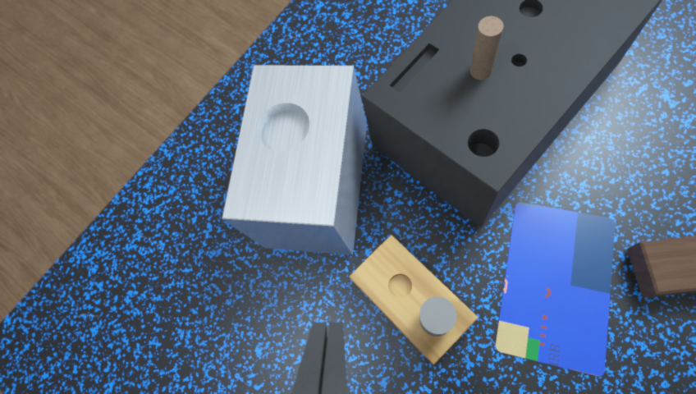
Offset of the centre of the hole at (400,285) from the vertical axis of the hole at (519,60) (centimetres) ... 12.5
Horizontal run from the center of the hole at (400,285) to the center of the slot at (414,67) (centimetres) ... 10.8
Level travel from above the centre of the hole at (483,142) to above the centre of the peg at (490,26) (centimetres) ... 4.1
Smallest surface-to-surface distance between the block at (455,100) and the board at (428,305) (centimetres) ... 3.9
